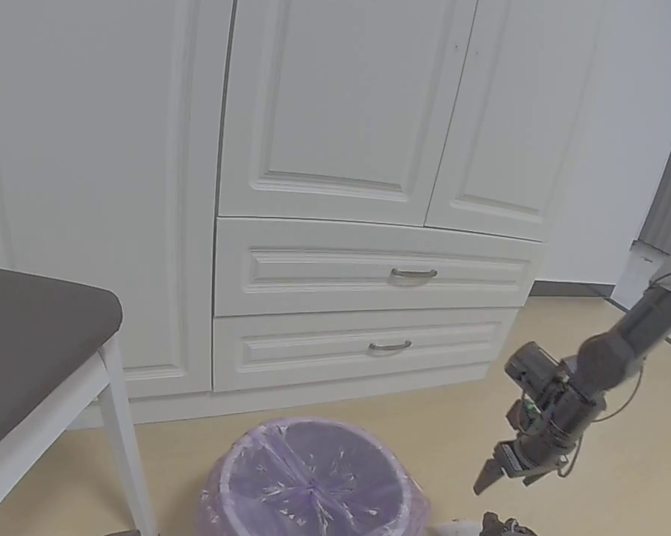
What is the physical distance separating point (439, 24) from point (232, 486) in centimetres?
76.1

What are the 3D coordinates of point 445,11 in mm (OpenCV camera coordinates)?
(186, -442, 607)

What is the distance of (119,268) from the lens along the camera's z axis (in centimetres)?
57.7

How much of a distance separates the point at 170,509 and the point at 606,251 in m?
2.449

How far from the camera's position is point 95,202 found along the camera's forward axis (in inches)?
20.62

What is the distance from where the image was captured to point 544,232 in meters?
0.921

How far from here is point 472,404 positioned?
97.8 cm

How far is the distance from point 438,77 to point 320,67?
0.702ft

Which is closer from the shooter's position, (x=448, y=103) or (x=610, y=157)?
(x=448, y=103)

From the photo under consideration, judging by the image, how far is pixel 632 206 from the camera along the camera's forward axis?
1964 millimetres

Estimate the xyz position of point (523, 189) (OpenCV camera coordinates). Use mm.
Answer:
(417, -186, 834)

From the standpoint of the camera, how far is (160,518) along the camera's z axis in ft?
1.730

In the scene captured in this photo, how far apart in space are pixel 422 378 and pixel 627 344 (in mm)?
703

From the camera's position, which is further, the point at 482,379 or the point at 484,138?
the point at 482,379

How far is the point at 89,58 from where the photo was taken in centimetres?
44.8

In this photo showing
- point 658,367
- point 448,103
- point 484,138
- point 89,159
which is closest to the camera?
point 89,159

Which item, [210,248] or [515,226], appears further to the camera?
[515,226]

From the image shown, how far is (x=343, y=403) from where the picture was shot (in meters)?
0.898

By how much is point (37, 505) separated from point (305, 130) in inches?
31.01

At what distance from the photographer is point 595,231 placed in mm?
1913

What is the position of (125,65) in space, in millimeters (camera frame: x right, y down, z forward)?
(-278, -287, 472)

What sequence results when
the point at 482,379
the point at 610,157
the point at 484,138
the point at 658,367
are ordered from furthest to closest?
the point at 610,157
the point at 658,367
the point at 482,379
the point at 484,138

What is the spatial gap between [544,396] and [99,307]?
0.464 meters
